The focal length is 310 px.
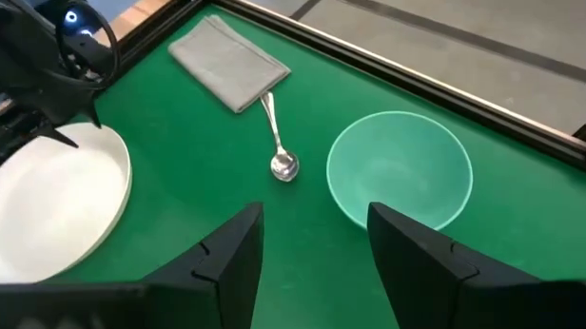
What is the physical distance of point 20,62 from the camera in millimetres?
301

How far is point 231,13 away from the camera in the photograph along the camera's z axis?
586mm

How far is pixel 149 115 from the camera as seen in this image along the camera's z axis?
0.507 meters

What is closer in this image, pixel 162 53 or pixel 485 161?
pixel 485 161

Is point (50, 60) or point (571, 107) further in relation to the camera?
point (571, 107)

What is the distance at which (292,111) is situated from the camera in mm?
469

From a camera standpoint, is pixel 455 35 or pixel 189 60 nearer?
pixel 189 60

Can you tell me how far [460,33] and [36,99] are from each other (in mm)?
1898

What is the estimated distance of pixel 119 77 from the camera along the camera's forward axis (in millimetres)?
558

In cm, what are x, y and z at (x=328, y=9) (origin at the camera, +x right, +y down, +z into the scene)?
(21.9, -95.0, 189.7)

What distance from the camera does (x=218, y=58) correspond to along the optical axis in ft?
1.746

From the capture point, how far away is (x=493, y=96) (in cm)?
147.0

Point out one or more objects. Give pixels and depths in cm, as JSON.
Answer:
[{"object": "folded grey cloth", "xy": [227, 59], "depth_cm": 52.8}, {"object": "spoon", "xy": [279, 145], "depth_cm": 43.7}, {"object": "cup", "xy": [400, 181], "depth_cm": 37.7}]

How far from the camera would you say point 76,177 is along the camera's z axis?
1.497ft

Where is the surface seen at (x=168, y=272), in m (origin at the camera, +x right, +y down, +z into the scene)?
(-0.024, 0.020, 0.059)

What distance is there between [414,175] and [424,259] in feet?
1.057

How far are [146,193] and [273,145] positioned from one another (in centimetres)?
19.4

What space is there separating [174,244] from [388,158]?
294mm
